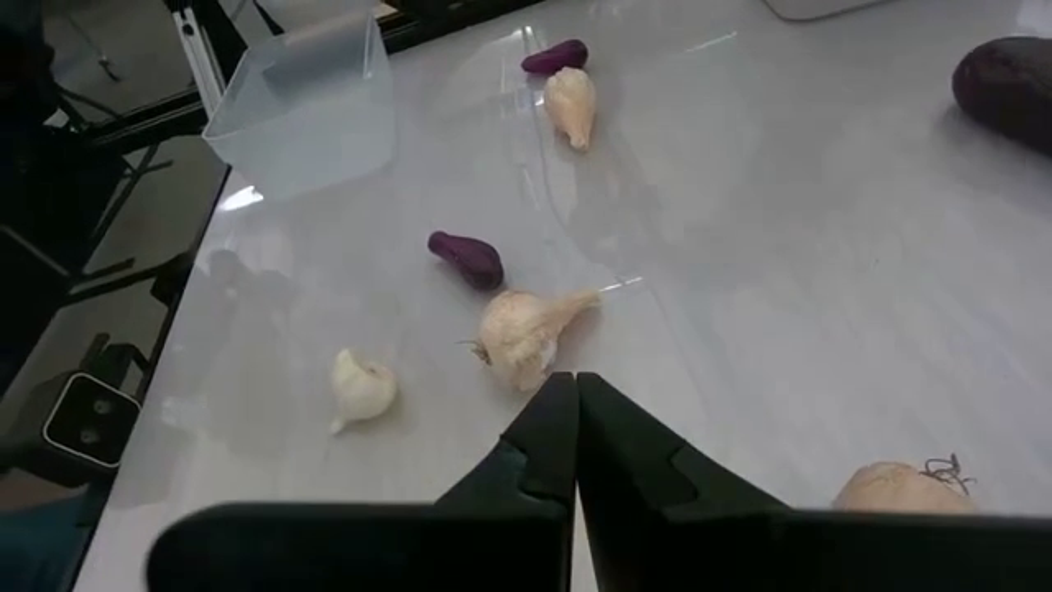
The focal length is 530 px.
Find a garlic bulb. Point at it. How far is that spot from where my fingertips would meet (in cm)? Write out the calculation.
Where the fingertips would meet: at (578, 388), depth: about 10.9 cm
Garlic bulb: at (364, 380), depth: about 24.8 cm
Ahead = object depth - fingertip depth = 24.8 - 10.9 = 13.9 cm
Right of the fingertips: about -8.7 cm
Down from the fingertips: about 2.0 cm
Distance = sqrt(ahead^2 + right^2 + down^2) = sqrt(13.9^2 + (-8.7)^2 + 2.0^2) = 16.5 cm
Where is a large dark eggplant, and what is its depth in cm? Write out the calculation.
Position in the image: (1003, 76)
Edge pixels: (1001, 38), (1001, 132)
Span in pixels = 132 - 38 = 94 px
Actual span: about 4.9 cm
Depth = focal length * actual span / span in pixels = 530 * 4.9 / 94 = 27.6 cm
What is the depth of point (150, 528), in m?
0.256
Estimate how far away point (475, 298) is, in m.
0.303
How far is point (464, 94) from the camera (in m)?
0.467
